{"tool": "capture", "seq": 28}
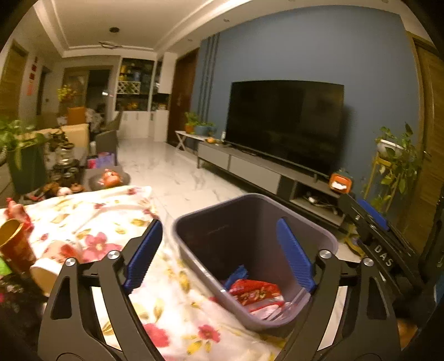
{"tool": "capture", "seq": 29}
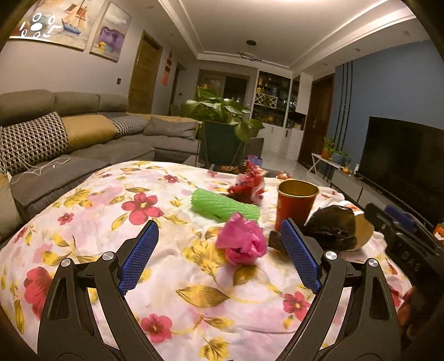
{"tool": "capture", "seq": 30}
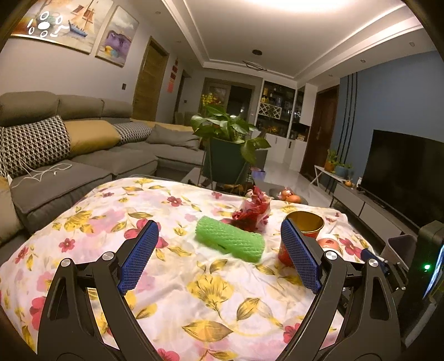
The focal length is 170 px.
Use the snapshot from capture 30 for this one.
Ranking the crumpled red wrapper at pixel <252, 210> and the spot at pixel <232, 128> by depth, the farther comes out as the spot at pixel <232, 128>.
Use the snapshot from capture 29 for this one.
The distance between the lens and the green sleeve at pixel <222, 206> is 1 ft.
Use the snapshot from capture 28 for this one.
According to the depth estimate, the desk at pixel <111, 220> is 1 ft from the camera.
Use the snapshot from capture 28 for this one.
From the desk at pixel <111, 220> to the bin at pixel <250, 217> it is 1 ft.
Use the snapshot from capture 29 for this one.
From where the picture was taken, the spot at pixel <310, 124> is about 12 ft away.
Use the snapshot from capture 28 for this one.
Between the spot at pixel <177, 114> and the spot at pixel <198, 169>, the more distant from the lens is the spot at pixel <177, 114>.
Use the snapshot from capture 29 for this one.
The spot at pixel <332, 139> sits 8 ft from the camera.
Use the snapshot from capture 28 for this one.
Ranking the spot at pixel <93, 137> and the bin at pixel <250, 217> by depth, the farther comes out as the spot at pixel <93, 137>.
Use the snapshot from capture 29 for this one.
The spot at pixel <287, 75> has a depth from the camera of 13 ft.
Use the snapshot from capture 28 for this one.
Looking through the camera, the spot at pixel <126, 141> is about 12 ft away.
